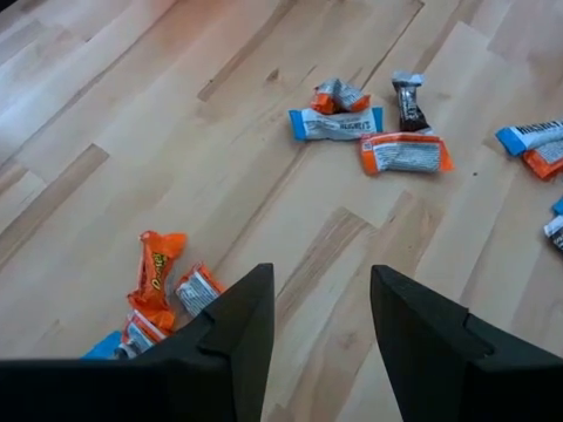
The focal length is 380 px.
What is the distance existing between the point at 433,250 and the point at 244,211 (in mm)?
170

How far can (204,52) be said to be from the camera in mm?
398

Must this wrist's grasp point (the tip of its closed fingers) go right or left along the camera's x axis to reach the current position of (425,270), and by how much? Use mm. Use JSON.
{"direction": "right", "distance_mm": 112}

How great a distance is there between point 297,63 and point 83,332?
0.318m

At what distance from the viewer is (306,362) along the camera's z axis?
0.292 metres

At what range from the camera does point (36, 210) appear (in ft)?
1.070

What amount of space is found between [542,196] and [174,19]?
1.373 ft

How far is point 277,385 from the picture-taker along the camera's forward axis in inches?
11.25

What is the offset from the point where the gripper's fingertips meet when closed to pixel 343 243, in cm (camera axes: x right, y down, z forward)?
(4.1, 0.8, 22.1)

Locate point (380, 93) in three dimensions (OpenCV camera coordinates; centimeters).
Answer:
(10.3, -12.2, 39.2)

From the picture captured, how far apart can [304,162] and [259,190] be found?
0.167 feet

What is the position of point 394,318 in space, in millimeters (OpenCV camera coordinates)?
(26, 25, 86)

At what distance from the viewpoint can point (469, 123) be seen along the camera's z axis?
0.384 m

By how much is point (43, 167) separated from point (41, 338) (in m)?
0.148

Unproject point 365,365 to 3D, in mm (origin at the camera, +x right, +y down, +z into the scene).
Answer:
(66, 121, 294)

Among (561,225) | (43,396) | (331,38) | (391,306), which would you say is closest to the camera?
(43,396)

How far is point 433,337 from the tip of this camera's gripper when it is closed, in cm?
4.3

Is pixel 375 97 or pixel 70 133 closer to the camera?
pixel 70 133

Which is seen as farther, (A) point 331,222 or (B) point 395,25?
(B) point 395,25

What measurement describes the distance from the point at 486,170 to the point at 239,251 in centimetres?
25.0

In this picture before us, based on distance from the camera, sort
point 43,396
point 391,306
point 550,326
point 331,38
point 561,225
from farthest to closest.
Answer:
point 331,38 > point 561,225 > point 550,326 > point 391,306 > point 43,396

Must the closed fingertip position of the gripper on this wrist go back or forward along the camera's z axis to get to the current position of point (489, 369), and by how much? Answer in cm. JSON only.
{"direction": "back", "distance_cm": 5.5}

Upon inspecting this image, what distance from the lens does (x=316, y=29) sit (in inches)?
16.49

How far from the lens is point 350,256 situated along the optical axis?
1.069ft

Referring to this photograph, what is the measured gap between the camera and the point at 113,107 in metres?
0.368

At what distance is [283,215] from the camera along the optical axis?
336mm

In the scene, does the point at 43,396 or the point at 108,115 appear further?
the point at 108,115
